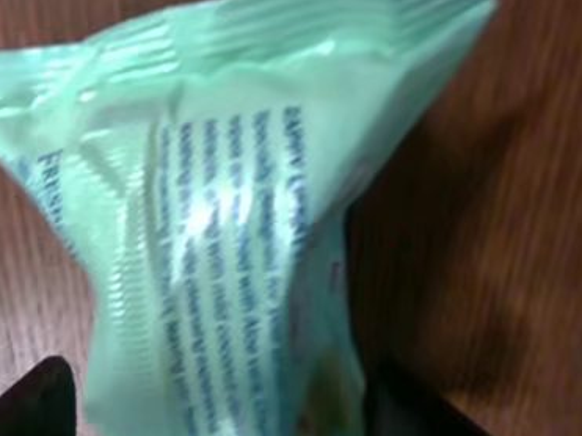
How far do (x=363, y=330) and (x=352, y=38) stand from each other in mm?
72

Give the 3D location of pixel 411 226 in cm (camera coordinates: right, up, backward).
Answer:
(2.4, -0.2, -10.8)

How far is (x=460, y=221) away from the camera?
0.108m

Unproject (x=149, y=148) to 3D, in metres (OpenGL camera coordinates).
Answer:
(-0.017, 0.008, -0.060)

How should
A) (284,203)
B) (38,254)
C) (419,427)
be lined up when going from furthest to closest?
(38,254) > (419,427) > (284,203)

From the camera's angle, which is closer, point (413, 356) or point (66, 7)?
point (66, 7)

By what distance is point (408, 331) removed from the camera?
0.382 ft

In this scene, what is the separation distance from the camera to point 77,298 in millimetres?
111

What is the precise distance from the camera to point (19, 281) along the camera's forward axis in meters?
0.109

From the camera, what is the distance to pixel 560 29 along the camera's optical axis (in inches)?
3.73

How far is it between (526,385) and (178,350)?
93 mm

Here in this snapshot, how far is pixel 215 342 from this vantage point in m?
0.060

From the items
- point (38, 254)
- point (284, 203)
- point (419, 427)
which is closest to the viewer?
point (284, 203)

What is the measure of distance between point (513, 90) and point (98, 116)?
76mm

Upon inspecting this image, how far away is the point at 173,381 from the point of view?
62 mm

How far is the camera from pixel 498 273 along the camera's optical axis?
0.367ft

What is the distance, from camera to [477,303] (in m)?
0.114

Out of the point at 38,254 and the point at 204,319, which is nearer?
the point at 204,319

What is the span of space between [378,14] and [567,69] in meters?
0.054

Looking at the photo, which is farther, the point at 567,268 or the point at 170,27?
the point at 567,268

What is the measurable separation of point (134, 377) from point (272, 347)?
0.058 ft

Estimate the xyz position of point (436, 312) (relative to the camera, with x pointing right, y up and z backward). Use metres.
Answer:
(0.031, -0.021, -0.115)
